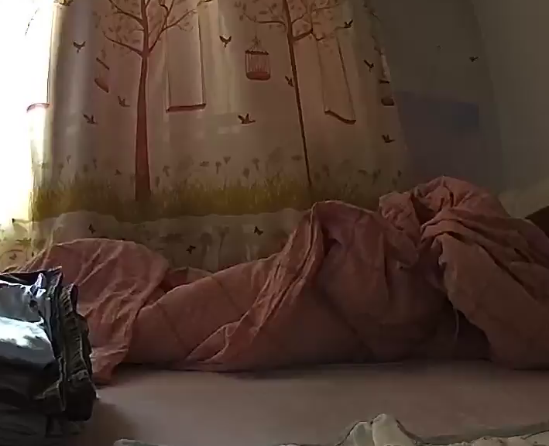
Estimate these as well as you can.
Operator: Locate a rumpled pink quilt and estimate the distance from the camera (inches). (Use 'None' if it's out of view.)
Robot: (x=348, y=295), 32 inches
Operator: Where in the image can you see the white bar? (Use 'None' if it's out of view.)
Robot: None
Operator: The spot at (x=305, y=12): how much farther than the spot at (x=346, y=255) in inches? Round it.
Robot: 29
